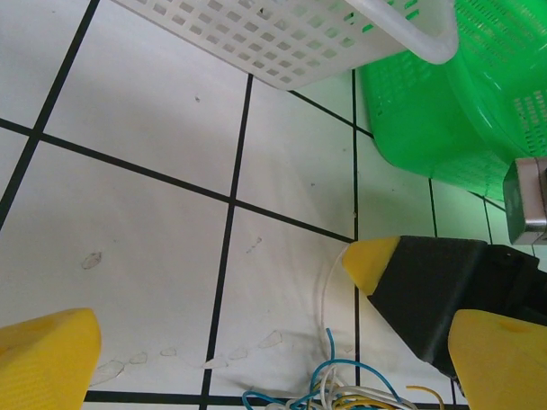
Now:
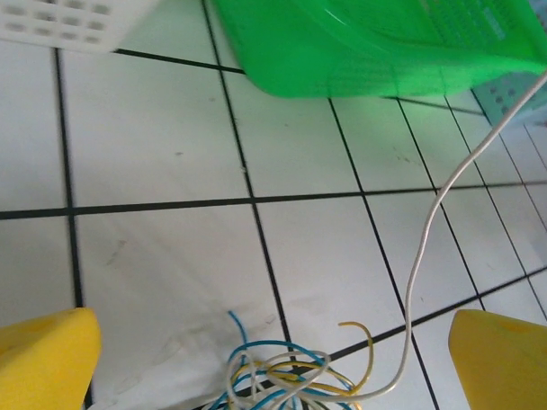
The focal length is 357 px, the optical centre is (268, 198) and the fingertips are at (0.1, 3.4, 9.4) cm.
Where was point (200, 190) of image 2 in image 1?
[320, 219]
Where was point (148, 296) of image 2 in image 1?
[267, 289]
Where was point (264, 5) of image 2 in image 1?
[417, 93]
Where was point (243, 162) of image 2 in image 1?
[355, 208]
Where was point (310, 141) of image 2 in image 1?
[408, 210]
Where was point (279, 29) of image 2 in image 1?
[424, 114]
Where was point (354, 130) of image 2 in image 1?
[443, 213]
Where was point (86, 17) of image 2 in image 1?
[297, 64]
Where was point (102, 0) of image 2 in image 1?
[319, 58]
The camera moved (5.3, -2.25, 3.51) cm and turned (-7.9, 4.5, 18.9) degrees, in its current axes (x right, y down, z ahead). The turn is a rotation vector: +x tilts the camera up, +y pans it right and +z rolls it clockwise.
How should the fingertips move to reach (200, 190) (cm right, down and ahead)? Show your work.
In image 1: (320, 219)
Lens distortion: small
Corrected for the turn = (320, 219) rotated by (7.9, -4.5, -18.9) degrees = (288, 157)
Shift in x = 288 − 200 = 88 px
Pixels from centre = 288 − 268 = 20 px
Depth = (focal length × move right − pixels from centre × move ahead) ÷ shift = (357 × 5.3 − 20 × 3.51) ÷ 88 = (1892.1 − 70.2) ÷ 88 = 1821.9 ÷ 88 = 20.7 cm
Right of the camera = (x − centre x) × depth ÷ focal length = (200 − 268) × 20.7 ÷ 357 = -3.9 cm
Down from the camera = (y − centre y) × depth ÷ focal length = (190 − 198) × 20.7 ÷ 357 = -0.5 cm
From the fingertips = (right, down, depth) − fingertips = (-3.9, -0.5, 20.7) − (0.1, 3.4, 9.4) = (-4.0, -3.9, 11.3) cm
Between the fingers? no
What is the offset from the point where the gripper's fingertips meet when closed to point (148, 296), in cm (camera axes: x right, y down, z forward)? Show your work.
In image 1: (267, 289)
Lens distortion: small
Corrected for the turn = (267, 289) rotated by (7.9, -4.5, -18.9) degrees = (261, 239)
Shift in x = 261 − 148 = 113 px
Pixels from centre = 261 − 268 = -7 px
Depth = (focal length × move right − pixels from centre × move ahead) ÷ shift = (357 × 5.3 − (-7) × 3.51) ÷ 113 = (1892.1 − (-24.57)) ÷ 113 = 1916.67 ÷ 113 = 17.0 cm
Right of the camera = (x − centre x) × depth ÷ focal length = (148 − 268) × 17.0 ÷ 357 = -5.7 cm
Down from the camera = (y − centre y) × depth ÷ focal length = (296 − 198) × 17.0 ÷ 357 = 4.7 cm
From the fingertips = (right, down, depth) − fingertips = (-5.7, 4.7, 17.0) − (0.1, 3.4, 9.4) = (-5.8, 1.3, 7.6) cm
Between the fingers? no
